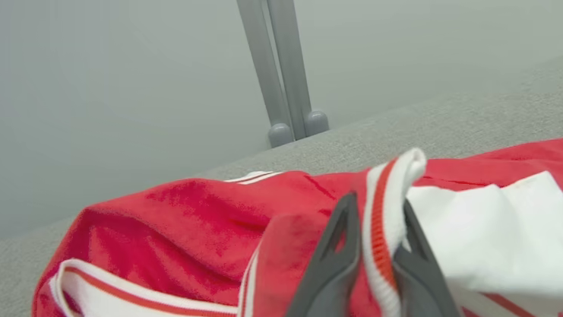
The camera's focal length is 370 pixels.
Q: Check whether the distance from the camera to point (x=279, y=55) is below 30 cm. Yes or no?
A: no
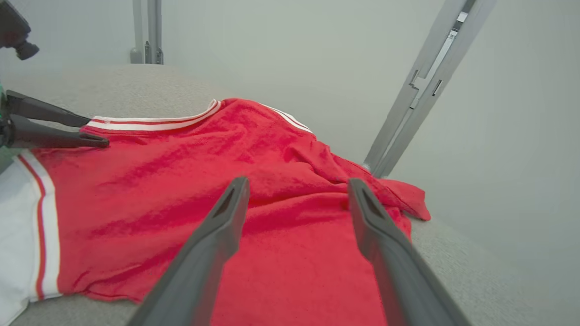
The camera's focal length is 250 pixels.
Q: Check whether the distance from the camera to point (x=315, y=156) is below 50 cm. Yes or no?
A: yes
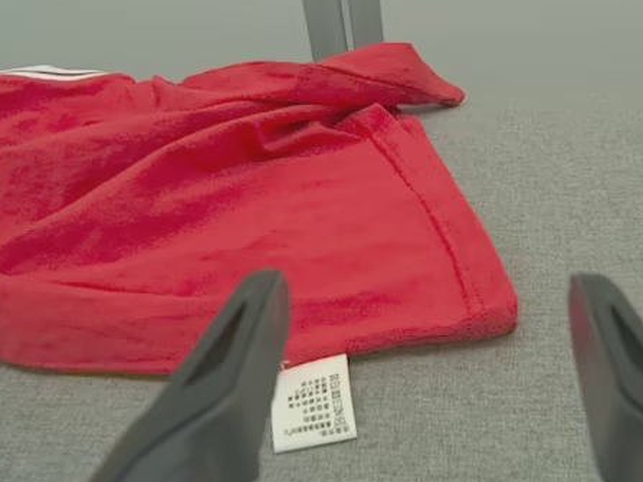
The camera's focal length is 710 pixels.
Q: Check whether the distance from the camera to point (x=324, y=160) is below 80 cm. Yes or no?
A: yes
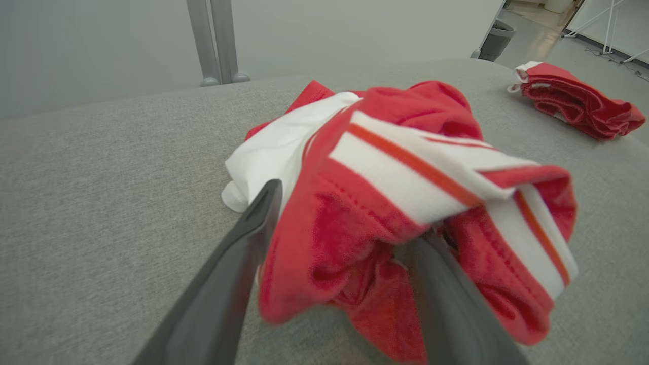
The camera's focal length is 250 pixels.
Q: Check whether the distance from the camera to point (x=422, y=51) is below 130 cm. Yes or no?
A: yes
